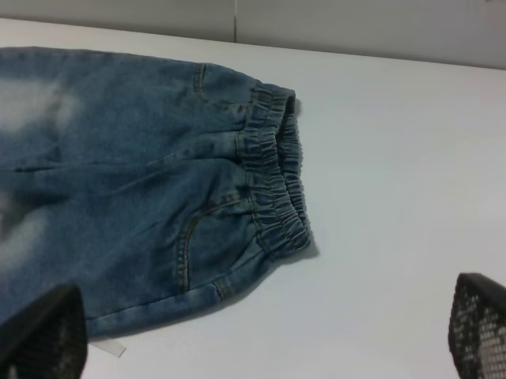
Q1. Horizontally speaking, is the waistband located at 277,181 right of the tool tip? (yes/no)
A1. yes

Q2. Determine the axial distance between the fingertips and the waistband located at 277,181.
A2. About 0.346 metres along the axis.

